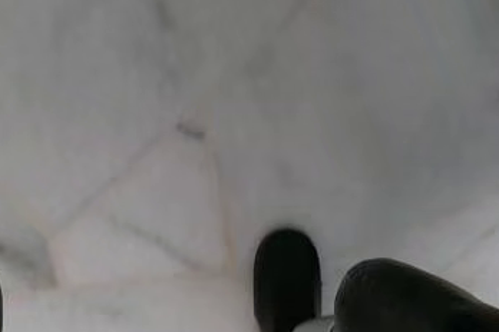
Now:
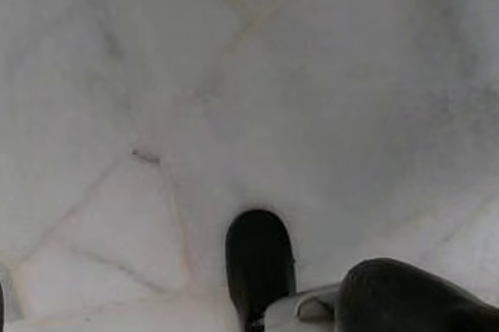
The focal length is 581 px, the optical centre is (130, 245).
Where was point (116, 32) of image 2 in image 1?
[168, 2]
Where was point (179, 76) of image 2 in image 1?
[230, 51]
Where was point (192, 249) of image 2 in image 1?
[232, 227]
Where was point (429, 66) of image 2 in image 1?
[486, 54]
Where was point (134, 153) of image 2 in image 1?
[178, 127]
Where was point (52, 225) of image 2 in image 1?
[91, 195]
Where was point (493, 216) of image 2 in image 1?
out of view
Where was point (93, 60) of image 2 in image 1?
[143, 30]
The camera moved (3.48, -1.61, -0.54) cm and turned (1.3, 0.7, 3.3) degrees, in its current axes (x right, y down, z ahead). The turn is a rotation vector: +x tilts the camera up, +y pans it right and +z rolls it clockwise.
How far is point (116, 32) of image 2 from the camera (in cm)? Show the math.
Match in image 1: (168, 2)
Lens distortion: small
Without the rotation = (168, 2) rotated by (-1.3, -0.7, -3.3) degrees = (147, 16)
Disparity in x = 147 - 116 = 31 px
Pixels from centre = 147 - 130 = 17 px
Depth = (focal length · move right - pixels from centre · move ahead) / disparity = (581 · 3.48 - 17 · (-0.54)) / 31 = (2021.88 - (-9.18)) / 31 = 2031.06 / 31 = 65.5 cm
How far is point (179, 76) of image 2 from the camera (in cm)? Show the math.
Match in image 1: (230, 51)
Lens distortion: small
Without the rotation = (230, 51) rotated by (-1.3, -0.7, -3.3) degrees = (211, 61)
Disparity in x = 211 - 179 = 32 px
Pixels from centre = 211 - 130 = 81 px
Depth = (focal length · move right - pixels from centre · move ahead) / disparity = (581 · 3.48 - 81 · (-0.54)) / 32 = (2021.88 - (-43.74)) / 32 = 2065.62 / 32 = 64.6 cm
